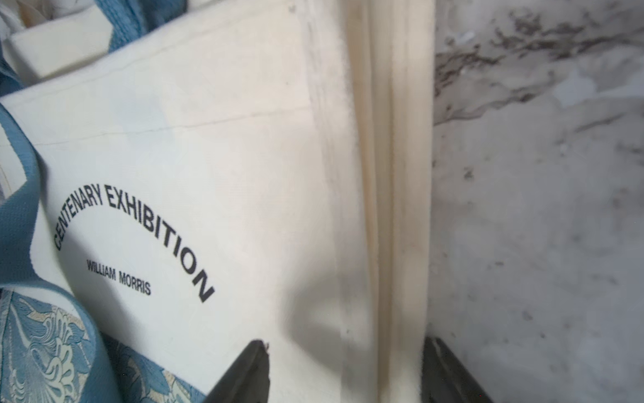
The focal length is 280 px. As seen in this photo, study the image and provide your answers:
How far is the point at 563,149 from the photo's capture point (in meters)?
0.069

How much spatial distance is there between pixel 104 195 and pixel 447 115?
0.172 m

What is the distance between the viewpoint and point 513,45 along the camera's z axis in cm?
7.1

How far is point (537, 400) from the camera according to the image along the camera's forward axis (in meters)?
0.080

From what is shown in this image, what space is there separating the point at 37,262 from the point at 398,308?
286mm

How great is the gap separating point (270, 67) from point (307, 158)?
0.083ft

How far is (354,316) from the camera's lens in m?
0.096

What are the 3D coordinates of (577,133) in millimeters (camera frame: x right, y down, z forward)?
(65, -16, 67)

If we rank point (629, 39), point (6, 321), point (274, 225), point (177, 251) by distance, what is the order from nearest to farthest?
1. point (629, 39)
2. point (274, 225)
3. point (177, 251)
4. point (6, 321)

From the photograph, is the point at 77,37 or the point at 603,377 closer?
the point at 603,377

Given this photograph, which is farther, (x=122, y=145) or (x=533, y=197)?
(x=122, y=145)

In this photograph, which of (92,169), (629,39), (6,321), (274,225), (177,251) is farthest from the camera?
(6,321)

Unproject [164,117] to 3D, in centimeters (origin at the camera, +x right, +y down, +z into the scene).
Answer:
(-6.0, -3.0, 11.1)

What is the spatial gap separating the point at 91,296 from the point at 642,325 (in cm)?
27.0

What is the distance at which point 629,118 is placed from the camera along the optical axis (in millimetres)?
62

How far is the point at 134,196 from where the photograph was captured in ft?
0.461

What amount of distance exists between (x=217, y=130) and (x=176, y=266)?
0.072m

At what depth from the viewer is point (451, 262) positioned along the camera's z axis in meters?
0.087

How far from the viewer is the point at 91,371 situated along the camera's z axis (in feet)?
0.522

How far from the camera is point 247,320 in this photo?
0.389ft

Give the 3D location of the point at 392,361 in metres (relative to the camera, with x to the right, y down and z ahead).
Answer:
(0.025, 0.052, 0.097)

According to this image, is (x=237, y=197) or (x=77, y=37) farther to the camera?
(x=77, y=37)
